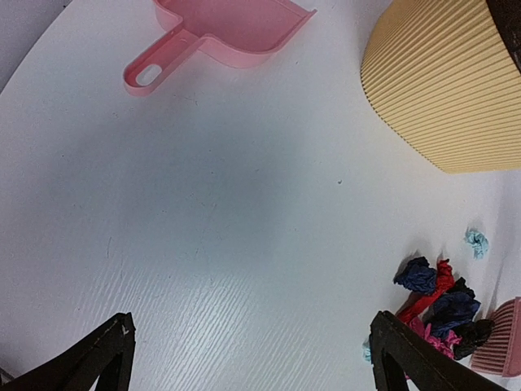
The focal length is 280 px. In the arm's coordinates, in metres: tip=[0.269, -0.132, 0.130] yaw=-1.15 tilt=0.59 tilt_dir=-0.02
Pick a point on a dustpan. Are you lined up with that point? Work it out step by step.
Dustpan: at (228, 29)
Going straight down, the gripper lands at: (210, 268)
Error right in the image ~ 0.011 m
Error up in the image ~ 0.221 m
Image right, in the arm's axes = (cos(yaw), sin(yaw)) = (cos(-1.15), sin(-1.15)) = (0.408, -0.913)
Image up, in the arm's axes = (-sin(yaw), cos(yaw)) = (0.913, 0.408)
Move = error right * image right + error up * image up = 0.011 * (0.408, -0.913) + 0.221 * (0.913, 0.408) = (0.206, 0.080) m
New position = tip + move = (0.269, -0.132) + (0.206, 0.080) = (0.475, -0.052) m
Distance to move = sqrt(0.206**2 + 0.080**2) = 0.221 m
Lined up (within 0.02 m)? 0.221 >= 0.02, so no
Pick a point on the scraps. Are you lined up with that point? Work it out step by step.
Scraps: at (440, 305)
Going straight down, the gripper lands at: (210, 268)
Error right in the image ~ 0.256 m
Error up in the image ~ -0.069 m
Image right, in the arm's axes = (cos(yaw), sin(yaw)) = (cos(-1.15), sin(-1.15)) = (0.408, -0.913)
Image up, in the arm's axes = (-sin(yaw), cos(yaw)) = (0.913, 0.408)
Move = error right * image right + error up * image up = 0.256 * (0.408, -0.913) + (-0.069) * (0.913, 0.408) = (0.041, -0.262) m
New position = tip + move = (0.269, -0.132) + (0.041, -0.262) = (0.310, -0.394) m
Distance to move = sqrt(0.041**2 + (-0.262)**2) = 0.265 m
Lined up (within 0.02 m)? 0.265 >= 0.02, so no
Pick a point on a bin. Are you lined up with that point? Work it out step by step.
Bin: at (443, 81)
Going straight down, the gripper lands at: (210, 268)
Error right in the image ~ 0.161 m
Error up in the image ~ 0.144 m
Image right, in the arm's axes = (cos(yaw), sin(yaw)) = (cos(-1.15), sin(-1.15)) = (0.408, -0.913)
Image up, in the arm's axes = (-sin(yaw), cos(yaw)) = (0.913, 0.408)
Move = error right * image right + error up * image up = 0.161 * (0.408, -0.913) + 0.144 * (0.913, 0.408) = (0.197, -0.088) m
New position = tip + move = (0.269, -0.132) + (0.197, -0.088) = (0.466, -0.220) m
Distance to move = sqrt(0.197**2 + (-0.088)**2) = 0.216 m
Lined up (within 0.02 m)? 0.216 >= 0.02, so no
